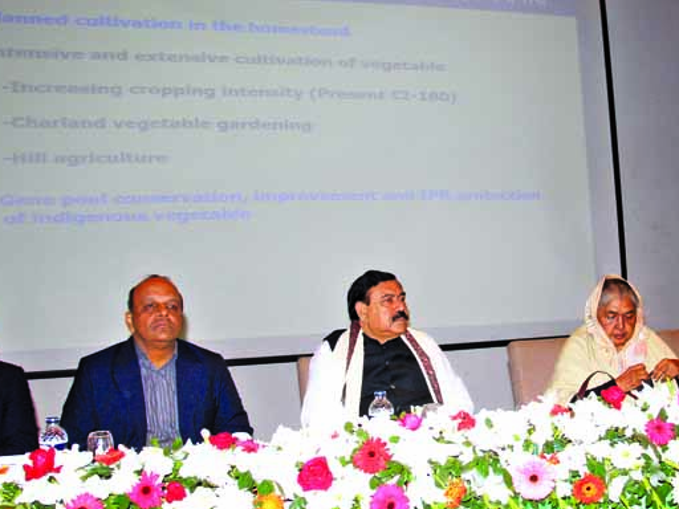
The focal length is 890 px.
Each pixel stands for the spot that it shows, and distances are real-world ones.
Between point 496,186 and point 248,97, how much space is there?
1.26 metres

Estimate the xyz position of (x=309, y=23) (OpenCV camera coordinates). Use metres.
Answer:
(-0.14, -1.06, 4.09)

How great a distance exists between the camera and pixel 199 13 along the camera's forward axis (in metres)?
3.92

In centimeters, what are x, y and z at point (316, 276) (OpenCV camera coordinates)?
(-11, 10, 404)

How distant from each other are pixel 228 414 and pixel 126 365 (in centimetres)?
36

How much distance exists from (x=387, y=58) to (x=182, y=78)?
3.18 feet

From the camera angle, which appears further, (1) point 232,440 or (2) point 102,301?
(2) point 102,301

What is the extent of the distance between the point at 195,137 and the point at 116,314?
837mm

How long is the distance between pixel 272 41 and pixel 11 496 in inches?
117

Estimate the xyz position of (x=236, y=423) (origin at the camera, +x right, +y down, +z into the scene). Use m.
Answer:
(-0.33, 0.54, 2.83)

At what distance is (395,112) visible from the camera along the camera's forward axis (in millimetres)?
4177

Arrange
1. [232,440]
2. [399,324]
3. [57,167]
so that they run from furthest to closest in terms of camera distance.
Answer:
[57,167] → [399,324] → [232,440]

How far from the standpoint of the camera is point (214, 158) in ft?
12.8

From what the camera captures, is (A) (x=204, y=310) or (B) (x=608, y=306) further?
(A) (x=204, y=310)

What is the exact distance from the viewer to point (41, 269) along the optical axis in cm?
368

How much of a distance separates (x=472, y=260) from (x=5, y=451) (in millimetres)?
2328

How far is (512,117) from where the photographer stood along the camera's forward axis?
171 inches

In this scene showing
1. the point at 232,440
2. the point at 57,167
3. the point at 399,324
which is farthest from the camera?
the point at 57,167

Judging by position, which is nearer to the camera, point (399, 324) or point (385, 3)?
point (399, 324)

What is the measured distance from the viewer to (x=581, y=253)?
441 cm

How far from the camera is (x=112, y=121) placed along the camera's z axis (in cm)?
378

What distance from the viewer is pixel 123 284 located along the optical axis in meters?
3.79

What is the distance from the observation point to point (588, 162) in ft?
14.6
